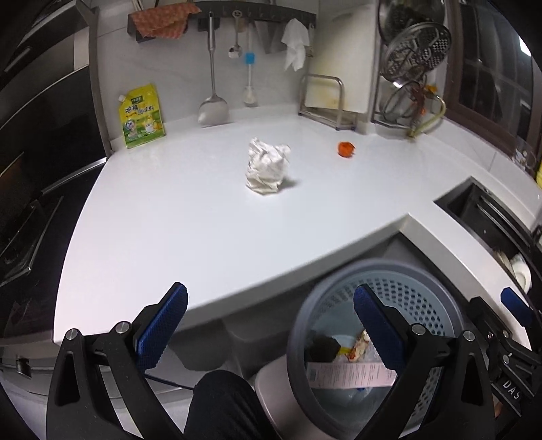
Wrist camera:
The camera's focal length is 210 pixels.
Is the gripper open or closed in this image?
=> The gripper is open.
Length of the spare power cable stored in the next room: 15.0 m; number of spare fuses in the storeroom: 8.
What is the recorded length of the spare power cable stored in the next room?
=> The recorded length of the spare power cable is 15.0 m.
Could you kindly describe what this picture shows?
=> The picture shows a kitchen with a white counter holding a crumpled white object, a small orange item and a yellow-green pouch, with a grey bin below and blue-and-black gripper fingers in the foreground.
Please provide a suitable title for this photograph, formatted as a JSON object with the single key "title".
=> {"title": "Robotic Gripper Facing a White Kitchen Counter"}
how much further back is the yellow-green pouch at x=141, y=117 compared to the white counter at x=189, y=231
Measure in centimetres.
=> Estimated 23.3 centimeters.
Tell me the distance from the camera to the crumpled white paper ball at x=266, y=167. Measure in centimetres.
=> It's roughly 25.4 centimeters from the lens.
